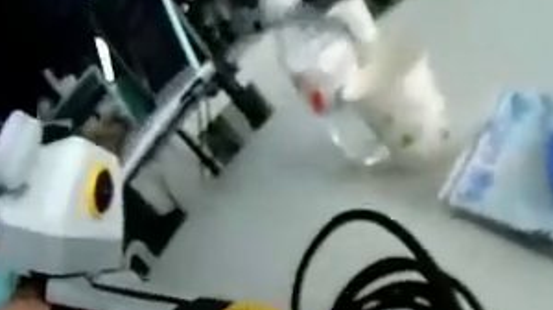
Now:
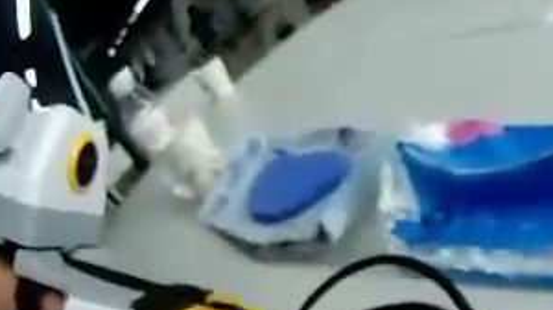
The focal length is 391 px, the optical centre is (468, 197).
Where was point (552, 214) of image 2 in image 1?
out of view
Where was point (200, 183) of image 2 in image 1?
[419, 150]
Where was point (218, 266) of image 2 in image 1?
[520, 290]
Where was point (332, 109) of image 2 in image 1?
out of view
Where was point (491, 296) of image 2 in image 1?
out of view
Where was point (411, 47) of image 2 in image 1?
out of view
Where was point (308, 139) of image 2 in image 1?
out of view
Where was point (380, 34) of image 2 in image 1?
out of view
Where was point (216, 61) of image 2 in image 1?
out of view
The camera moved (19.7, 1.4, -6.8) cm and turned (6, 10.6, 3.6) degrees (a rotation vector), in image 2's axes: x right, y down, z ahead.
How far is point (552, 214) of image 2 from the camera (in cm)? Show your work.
Match in image 1: out of view, so can't triangulate
Estimated depth ≈ 18.7 cm
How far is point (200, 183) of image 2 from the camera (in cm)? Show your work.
Match in image 1: (419, 150)
Lens distortion: too large to triangulate
Estimated depth ≈ 34.5 cm
